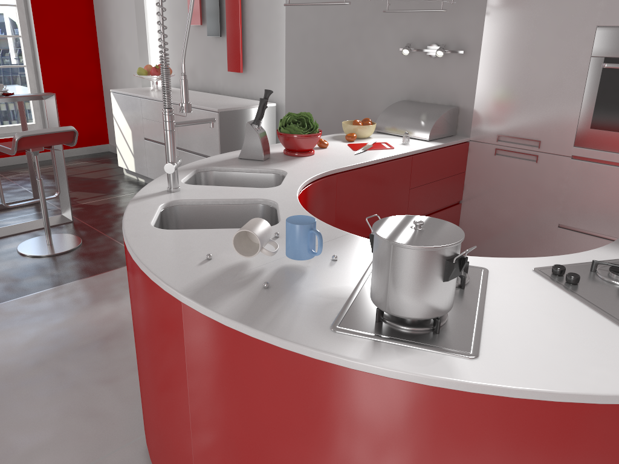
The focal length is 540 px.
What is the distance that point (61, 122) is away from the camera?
6.26 meters

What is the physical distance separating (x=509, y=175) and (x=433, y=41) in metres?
0.94

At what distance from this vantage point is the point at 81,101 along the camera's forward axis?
20.9 feet

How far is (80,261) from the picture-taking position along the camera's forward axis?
3.56m

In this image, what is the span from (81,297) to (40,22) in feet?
13.6

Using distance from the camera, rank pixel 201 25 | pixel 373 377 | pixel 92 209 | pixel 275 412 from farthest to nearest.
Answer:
pixel 201 25
pixel 92 209
pixel 275 412
pixel 373 377

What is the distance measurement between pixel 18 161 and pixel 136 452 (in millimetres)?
5089

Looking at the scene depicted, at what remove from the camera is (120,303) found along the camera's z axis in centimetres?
303

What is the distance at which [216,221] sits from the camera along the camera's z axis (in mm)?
1991

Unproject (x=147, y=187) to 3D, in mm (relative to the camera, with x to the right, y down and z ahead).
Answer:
(-633, -173, 2092)

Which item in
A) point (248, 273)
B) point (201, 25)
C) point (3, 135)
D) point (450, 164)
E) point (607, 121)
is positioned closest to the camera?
point (248, 273)

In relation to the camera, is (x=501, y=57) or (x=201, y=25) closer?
(x=501, y=57)

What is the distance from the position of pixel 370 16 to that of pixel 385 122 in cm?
80

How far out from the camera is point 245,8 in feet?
15.4

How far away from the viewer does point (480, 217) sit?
10.9 feet

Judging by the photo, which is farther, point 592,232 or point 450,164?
point 450,164

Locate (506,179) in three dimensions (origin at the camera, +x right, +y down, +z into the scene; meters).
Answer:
(1.16, -0.31, 3.15)

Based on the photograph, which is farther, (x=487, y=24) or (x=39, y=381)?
(x=487, y=24)

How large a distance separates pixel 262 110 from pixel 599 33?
1.70 meters

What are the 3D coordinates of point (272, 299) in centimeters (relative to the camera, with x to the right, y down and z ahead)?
(-8, 16, 124)

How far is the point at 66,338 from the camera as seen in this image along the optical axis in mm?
2683

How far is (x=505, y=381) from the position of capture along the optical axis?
97 cm

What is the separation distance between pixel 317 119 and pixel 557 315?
3.14 meters
